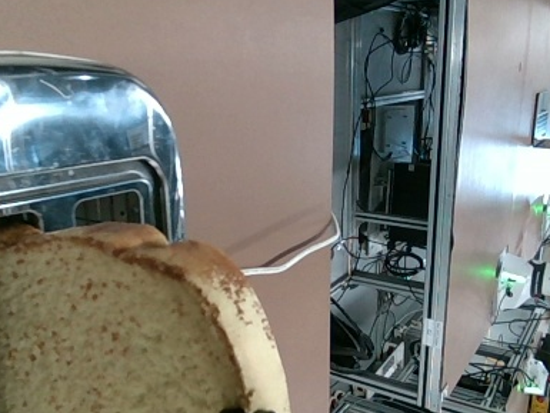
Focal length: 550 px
When the spot at <452, 100> and the toaster near <7, 165> are compared by camera distance, the farther is the spot at <452, 100>.
Of the bread near <109, 366> and the spot at <482, 5>, the one nearer the lens is the bread near <109, 366>.
Checking the spot at <15, 333> against the spot at <482, 323>, the one with less depth is the spot at <15, 333>.
